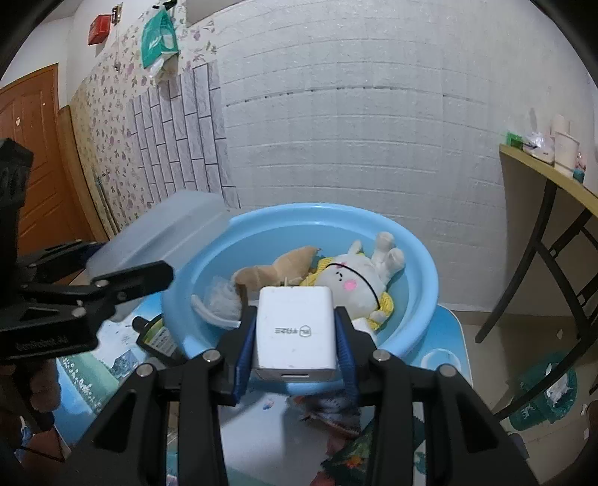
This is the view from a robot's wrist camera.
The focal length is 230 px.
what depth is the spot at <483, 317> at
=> approximately 71.6cm
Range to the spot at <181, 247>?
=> approximately 13.4cm
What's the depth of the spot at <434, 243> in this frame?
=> approximately 66.4cm
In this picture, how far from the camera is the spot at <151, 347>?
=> approximately 20.6cm
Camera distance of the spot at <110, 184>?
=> approximately 113.0cm
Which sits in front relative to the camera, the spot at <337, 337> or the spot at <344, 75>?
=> the spot at <337, 337>
